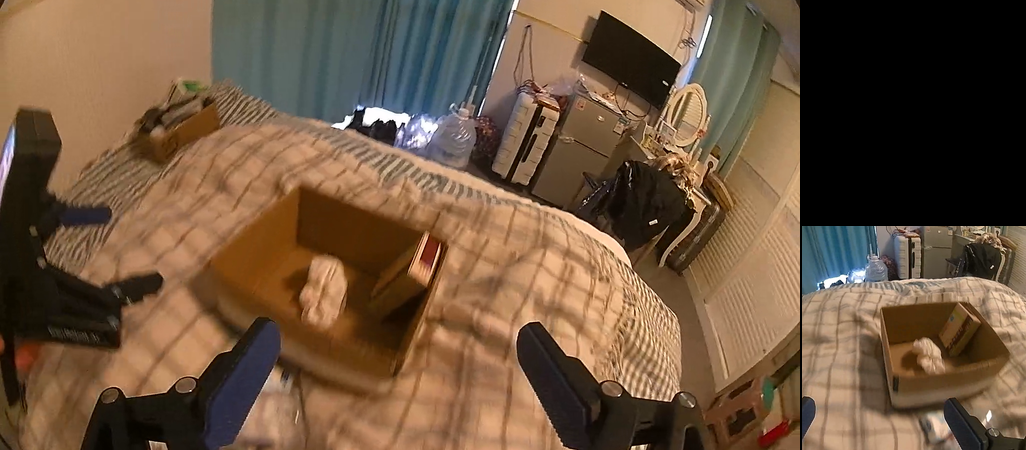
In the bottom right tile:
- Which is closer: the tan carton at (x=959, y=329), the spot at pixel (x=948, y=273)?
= tan carton at (x=959, y=329)
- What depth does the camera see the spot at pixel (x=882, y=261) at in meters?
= 1.86
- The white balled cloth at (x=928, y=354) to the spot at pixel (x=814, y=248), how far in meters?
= 2.18
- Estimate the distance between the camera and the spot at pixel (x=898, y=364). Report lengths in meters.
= 0.35
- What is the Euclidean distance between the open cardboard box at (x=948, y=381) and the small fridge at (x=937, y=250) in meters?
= 2.05
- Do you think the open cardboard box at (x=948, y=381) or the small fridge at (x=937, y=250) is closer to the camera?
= open cardboard box
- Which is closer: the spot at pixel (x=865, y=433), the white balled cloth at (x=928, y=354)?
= spot at pixel (x=865, y=433)
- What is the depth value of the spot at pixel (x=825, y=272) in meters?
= 1.91
